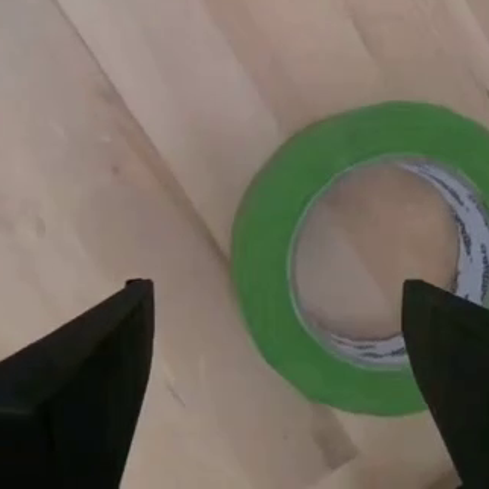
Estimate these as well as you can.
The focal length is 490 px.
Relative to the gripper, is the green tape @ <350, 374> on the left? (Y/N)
N
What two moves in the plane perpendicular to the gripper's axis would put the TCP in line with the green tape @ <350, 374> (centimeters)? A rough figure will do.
Shift 3 cm right and 7 cm down.
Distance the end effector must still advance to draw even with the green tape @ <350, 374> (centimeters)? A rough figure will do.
7 cm more.
